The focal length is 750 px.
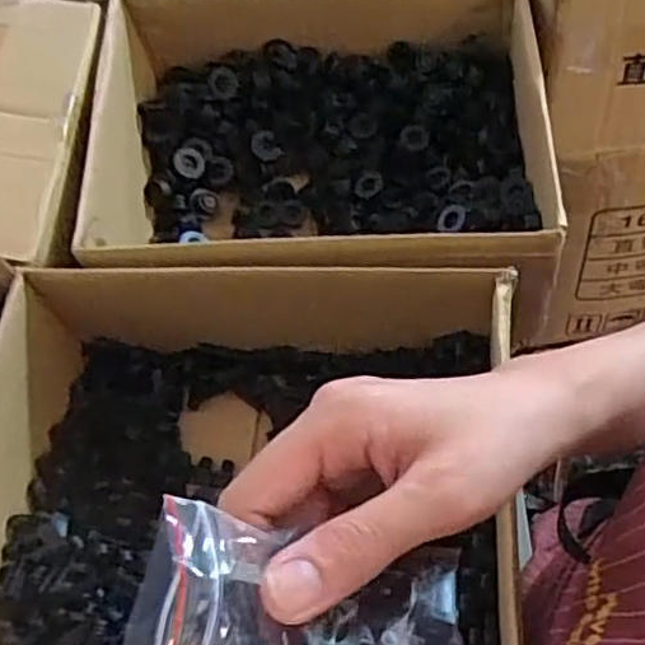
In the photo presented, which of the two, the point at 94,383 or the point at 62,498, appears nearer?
the point at 62,498

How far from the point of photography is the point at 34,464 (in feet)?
1.661

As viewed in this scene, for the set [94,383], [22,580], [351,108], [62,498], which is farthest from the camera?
[351,108]

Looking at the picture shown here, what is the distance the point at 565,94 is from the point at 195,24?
29.8cm

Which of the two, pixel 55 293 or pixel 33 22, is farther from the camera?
pixel 33 22

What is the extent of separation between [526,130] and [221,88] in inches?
10.11

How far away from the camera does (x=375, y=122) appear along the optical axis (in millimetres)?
643

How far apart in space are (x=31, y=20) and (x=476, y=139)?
33.3 centimetres

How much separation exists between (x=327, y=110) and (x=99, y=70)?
0.555ft

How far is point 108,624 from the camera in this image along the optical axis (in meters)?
0.440

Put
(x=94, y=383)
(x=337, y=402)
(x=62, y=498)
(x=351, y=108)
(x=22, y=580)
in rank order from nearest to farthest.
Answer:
(x=337, y=402) → (x=22, y=580) → (x=62, y=498) → (x=94, y=383) → (x=351, y=108)

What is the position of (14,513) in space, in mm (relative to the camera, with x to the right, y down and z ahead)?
(-182, 119, 484)

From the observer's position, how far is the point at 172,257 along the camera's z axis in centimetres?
49.8

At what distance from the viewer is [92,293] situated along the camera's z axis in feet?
1.663

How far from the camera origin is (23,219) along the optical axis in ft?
1.680

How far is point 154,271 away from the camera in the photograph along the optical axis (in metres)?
0.487

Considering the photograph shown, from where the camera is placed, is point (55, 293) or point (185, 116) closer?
point (55, 293)

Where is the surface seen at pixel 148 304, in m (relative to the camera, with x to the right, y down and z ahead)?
(-0.107, -0.008, 0.513)

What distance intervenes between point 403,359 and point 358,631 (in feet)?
1.021

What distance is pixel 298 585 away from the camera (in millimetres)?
221

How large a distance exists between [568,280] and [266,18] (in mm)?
390

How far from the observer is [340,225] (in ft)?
2.024

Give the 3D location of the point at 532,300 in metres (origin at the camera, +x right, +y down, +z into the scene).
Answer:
(0.148, -0.014, 0.515)
